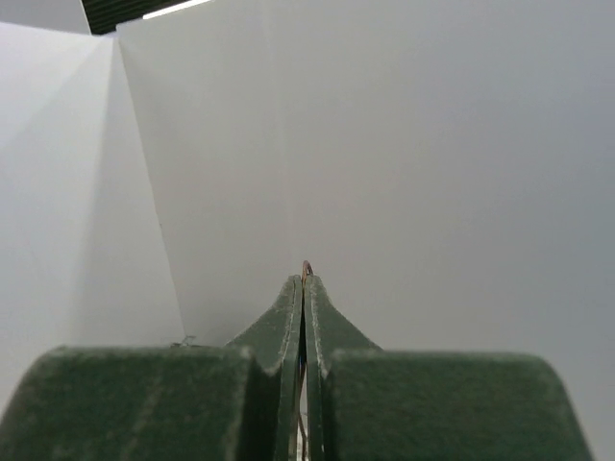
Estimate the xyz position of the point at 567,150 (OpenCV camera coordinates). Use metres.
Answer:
(0.363, -0.118, 0.523)

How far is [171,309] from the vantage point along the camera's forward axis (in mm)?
1009

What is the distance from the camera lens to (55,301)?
74.6 cm

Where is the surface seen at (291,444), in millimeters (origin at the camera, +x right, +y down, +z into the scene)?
(-3, 41, 72)

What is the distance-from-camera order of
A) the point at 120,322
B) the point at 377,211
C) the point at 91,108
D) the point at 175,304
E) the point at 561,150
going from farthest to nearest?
the point at 175,304 → the point at 120,322 → the point at 91,108 → the point at 377,211 → the point at 561,150

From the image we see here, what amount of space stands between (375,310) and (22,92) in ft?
2.533

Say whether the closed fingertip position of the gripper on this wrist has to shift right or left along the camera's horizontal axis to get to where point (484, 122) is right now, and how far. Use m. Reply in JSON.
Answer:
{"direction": "right", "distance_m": 0.267}

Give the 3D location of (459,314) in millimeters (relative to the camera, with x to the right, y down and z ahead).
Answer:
(274, 144, 678)

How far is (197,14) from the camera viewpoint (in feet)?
2.411

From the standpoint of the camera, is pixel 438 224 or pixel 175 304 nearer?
pixel 438 224

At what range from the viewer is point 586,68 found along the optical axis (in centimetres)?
48.6

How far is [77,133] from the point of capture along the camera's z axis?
76.1cm

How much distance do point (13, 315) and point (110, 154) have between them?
0.372m

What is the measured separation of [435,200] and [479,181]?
75mm

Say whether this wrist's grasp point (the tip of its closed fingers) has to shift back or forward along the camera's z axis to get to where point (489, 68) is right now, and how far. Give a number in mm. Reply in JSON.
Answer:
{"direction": "forward", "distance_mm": 390}

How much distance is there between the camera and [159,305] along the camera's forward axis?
3.192 feet

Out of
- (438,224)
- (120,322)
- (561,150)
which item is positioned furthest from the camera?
(120,322)

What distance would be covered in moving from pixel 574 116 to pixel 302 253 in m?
0.516

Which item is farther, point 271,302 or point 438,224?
point 271,302

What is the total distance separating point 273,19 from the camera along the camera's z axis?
2.201ft

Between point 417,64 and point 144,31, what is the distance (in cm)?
58.5

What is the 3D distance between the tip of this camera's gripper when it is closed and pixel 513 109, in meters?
0.530

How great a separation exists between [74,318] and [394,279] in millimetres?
662

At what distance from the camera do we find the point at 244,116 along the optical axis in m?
0.759

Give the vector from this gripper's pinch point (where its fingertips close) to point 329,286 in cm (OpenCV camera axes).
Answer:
(4.6, 9.0, 64.6)

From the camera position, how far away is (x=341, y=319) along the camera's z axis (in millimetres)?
97

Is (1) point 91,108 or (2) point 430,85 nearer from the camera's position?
(2) point 430,85
